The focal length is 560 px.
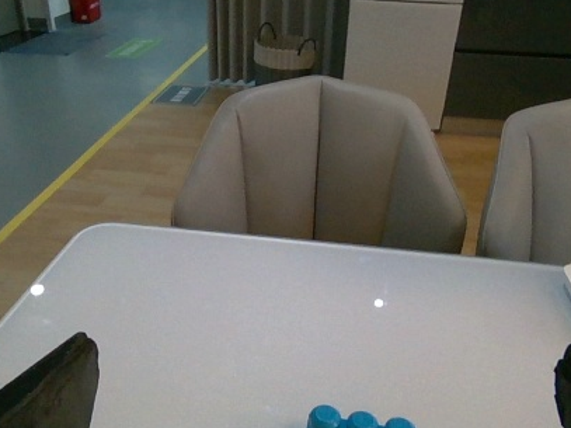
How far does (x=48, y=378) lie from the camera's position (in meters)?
0.082

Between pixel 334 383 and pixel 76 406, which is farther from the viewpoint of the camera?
pixel 334 383

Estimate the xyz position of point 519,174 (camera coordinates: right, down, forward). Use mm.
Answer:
(368, -61, 889)

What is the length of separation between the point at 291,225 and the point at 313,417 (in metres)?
0.495

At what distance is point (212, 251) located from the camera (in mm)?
831

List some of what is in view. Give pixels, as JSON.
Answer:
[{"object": "wicker basket", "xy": [285, 52]}]

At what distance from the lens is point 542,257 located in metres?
0.933

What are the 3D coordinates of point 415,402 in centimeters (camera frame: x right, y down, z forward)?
(13.4, 19.3, 56.8)

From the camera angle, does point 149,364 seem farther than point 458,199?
No

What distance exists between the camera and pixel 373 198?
91.3 cm

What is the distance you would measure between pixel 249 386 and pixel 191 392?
0.060 m

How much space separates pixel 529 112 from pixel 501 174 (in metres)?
0.104

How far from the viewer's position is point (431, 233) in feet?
2.991

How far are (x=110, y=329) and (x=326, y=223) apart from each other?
16.38 inches

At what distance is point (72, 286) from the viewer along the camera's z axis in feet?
2.395

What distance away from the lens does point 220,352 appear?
628mm

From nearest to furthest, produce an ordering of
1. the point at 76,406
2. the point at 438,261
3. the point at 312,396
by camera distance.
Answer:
the point at 76,406 → the point at 312,396 → the point at 438,261

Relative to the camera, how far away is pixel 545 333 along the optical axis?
683 mm
